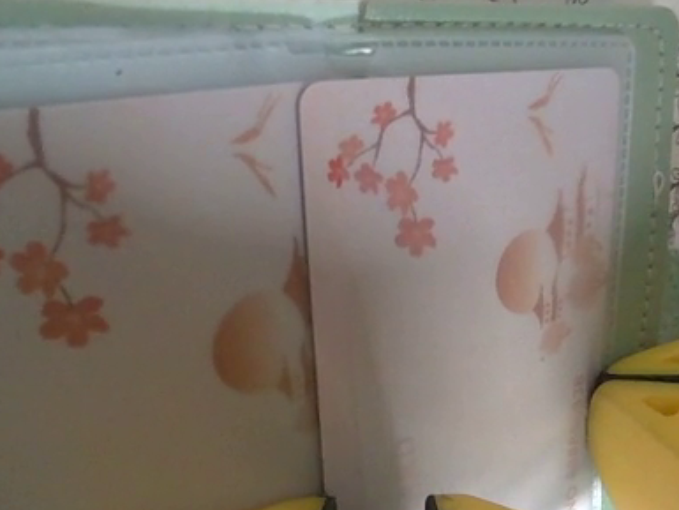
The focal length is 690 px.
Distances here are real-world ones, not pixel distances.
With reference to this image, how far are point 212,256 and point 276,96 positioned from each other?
0.066 ft

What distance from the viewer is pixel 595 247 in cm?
11.2

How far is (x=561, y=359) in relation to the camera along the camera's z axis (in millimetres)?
112

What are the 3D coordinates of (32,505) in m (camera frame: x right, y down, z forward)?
(-0.033, 0.027, 0.074)

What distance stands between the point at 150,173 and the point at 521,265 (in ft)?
0.187

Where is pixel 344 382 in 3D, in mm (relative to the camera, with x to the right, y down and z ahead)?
(1, 17, 91)

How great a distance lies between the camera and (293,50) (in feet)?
0.273

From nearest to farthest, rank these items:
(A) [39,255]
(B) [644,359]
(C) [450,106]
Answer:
(A) [39,255], (C) [450,106], (B) [644,359]

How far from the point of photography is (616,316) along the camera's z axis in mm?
119

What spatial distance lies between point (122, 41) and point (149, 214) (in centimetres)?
1.8

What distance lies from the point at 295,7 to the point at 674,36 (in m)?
0.073

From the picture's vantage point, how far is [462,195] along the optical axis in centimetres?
9.6

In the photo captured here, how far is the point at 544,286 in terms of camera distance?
0.352 ft

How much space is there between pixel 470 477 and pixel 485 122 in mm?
54

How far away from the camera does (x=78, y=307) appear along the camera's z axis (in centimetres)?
7.4

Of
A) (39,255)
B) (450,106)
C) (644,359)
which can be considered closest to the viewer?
(39,255)

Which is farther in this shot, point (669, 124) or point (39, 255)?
point (669, 124)

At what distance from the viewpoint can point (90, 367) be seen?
75 millimetres

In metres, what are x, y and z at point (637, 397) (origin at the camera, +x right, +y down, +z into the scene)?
(0.048, 0.023, 0.107)

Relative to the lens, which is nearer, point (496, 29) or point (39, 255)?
point (39, 255)

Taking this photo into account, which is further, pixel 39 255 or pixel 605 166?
pixel 605 166

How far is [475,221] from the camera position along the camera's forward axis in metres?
0.098
